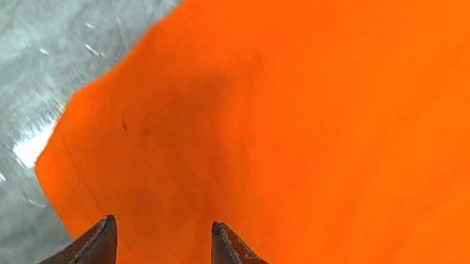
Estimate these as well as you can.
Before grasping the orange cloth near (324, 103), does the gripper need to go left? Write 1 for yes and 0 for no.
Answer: 0
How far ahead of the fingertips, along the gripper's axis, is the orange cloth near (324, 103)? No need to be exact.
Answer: The fingertips would come level with the orange cloth near (324, 103) after a forward move of 8 cm.
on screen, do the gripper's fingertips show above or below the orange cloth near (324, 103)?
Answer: The gripper's fingertips appear below the orange cloth near (324, 103) in the photo.
